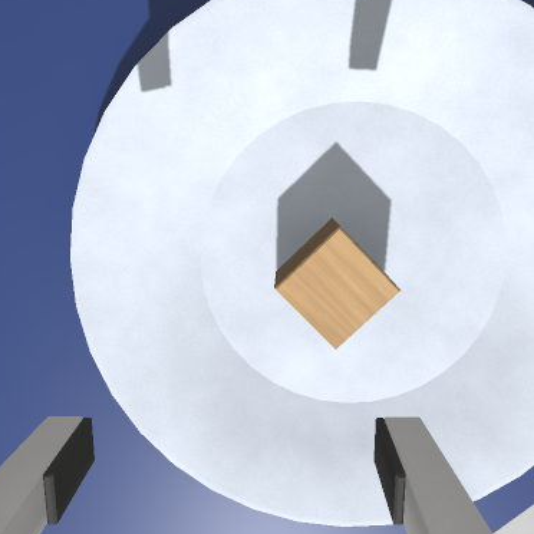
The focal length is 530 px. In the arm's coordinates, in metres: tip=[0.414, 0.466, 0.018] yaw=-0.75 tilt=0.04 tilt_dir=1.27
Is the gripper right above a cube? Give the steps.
Cube: pixel (335, 283)
Going straight down, the gripper lands at: (259, 308)
Error right in the picture ≈ 0.030 m
Error up in the picture ≈ 0.020 m
Picture right, in the arm's axes = (cos(yaw), sin(yaw)) = (cos(-0.75), sin(-0.75)) = (0.732, -0.682)
Picture up, in the arm's axes = (-sin(yaw), cos(yaw)) = (0.682, 0.732)
Move = error right × picture right + error up × picture up = 0.030 × (0.732, -0.682) + 0.020 × (0.682, 0.732) = (0.036, -0.006) m
Goal = tip + move = (0.414, 0.466) + (0.036, -0.006) = (0.450, 0.460) m
Distance to move = √(0.036² + (-0.006)²) = 0.036 m
Lined up (within 0.02 m)? 0.036 ≥ 0.02, so no
